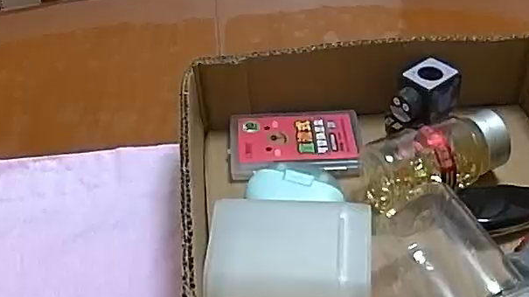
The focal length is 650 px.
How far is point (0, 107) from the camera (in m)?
0.522
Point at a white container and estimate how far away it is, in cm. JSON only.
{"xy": [280, 260], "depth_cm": 32.0}
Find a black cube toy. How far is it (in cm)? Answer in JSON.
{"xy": [430, 87], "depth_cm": 39.1}
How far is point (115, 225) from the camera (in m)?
0.423
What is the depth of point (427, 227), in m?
0.350
